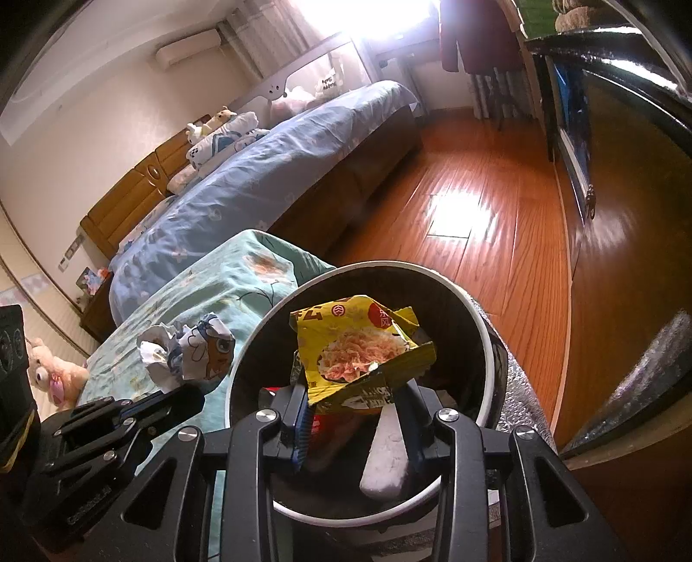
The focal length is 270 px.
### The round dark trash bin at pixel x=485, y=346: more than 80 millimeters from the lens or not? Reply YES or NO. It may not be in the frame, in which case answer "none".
YES

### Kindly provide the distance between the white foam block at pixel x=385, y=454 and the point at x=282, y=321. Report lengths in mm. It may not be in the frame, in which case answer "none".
142 millimeters

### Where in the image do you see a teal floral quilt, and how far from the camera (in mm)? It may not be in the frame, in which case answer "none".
x=225, y=285, 266 millimeters

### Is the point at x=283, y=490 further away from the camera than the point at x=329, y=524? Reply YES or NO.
YES

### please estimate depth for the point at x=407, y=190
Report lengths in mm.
1149 millimeters

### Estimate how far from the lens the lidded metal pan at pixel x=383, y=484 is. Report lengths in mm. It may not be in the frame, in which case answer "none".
none

